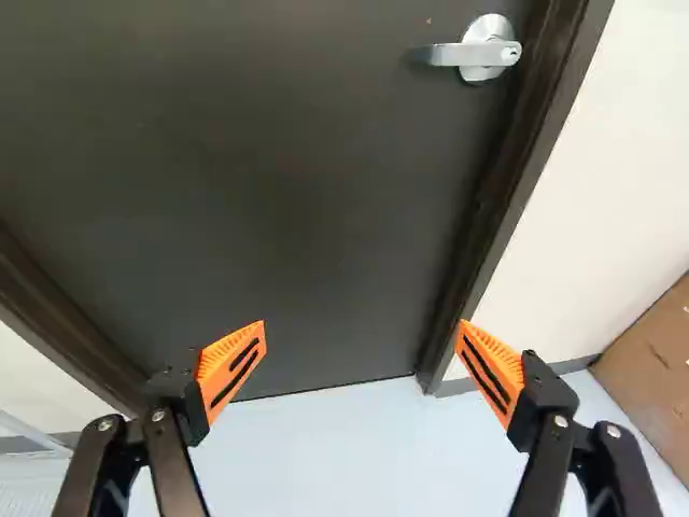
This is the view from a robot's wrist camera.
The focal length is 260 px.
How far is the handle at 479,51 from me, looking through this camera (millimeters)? Roughly 326 millimeters from the viewpoint.
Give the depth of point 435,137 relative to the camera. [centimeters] Around 45.5 centimeters.
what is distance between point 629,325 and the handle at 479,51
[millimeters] That's roughly 1112 millimeters.
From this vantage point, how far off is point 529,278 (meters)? That's 0.675 meters.
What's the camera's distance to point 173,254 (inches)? Its depth is about 20.9 inches.
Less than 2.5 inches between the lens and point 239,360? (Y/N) N
